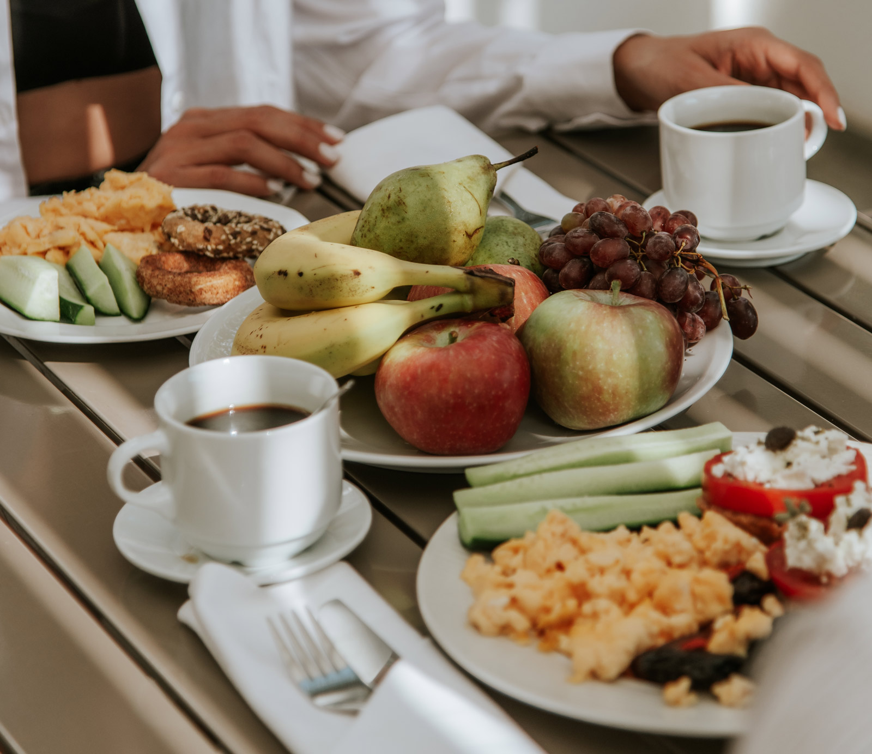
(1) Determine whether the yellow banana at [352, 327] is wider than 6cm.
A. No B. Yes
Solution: A
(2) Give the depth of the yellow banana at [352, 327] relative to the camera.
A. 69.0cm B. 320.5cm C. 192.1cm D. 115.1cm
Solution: A
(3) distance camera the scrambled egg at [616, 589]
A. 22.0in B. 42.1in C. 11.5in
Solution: A
